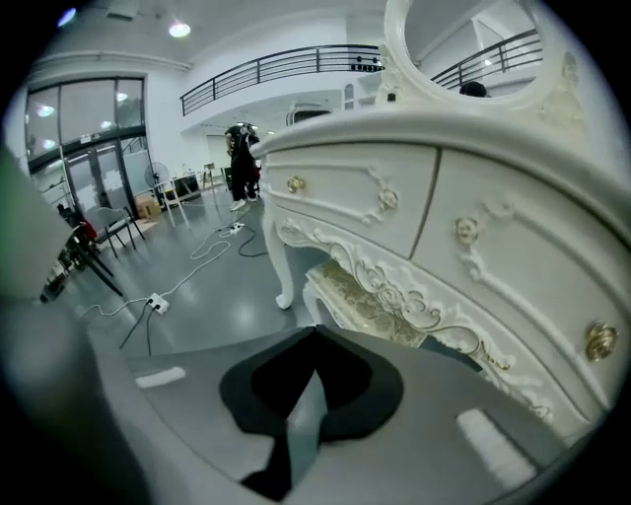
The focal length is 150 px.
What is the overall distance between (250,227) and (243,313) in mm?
1214

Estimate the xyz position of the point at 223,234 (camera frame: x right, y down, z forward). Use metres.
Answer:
(-1.080, -0.212, 1.598)

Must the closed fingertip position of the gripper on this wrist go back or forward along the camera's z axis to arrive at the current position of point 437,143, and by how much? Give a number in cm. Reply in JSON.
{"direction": "back", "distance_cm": 1.9}

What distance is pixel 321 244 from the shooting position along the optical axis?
273mm

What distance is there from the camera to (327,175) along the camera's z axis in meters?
0.20

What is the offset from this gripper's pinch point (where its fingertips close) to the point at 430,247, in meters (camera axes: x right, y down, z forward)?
(0.126, -0.058, 0.025)

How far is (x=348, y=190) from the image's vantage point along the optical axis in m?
0.19

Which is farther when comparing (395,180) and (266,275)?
(266,275)

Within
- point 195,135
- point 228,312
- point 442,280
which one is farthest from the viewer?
point 195,135

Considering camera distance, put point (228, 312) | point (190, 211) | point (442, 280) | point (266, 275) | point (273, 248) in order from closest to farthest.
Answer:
point (442, 280) → point (273, 248) → point (228, 312) → point (266, 275) → point (190, 211)

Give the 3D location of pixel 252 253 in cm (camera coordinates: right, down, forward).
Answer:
(-55.2, 1.6, 127.4)

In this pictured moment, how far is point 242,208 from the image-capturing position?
238.2 cm

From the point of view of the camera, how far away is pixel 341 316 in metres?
0.35

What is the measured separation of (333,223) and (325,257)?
37.87 inches

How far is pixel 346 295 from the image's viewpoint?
35.8 cm

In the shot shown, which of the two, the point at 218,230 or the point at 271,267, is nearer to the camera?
the point at 271,267

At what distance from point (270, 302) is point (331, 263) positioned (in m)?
0.58

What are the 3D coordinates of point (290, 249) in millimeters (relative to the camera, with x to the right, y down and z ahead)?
(-219, -28, 1324)

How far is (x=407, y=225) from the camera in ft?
0.48

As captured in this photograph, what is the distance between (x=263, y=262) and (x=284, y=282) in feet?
1.83

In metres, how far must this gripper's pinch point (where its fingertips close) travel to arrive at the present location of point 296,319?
0.73

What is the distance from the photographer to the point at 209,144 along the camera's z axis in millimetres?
3772

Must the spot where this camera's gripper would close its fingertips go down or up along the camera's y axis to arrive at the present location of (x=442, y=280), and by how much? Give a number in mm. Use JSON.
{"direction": "up", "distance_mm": 23}

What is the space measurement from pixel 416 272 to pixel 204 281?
50.59 inches

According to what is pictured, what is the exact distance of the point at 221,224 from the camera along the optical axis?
1847mm

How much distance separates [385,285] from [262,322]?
75.7 cm

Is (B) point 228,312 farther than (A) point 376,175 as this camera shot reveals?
Yes
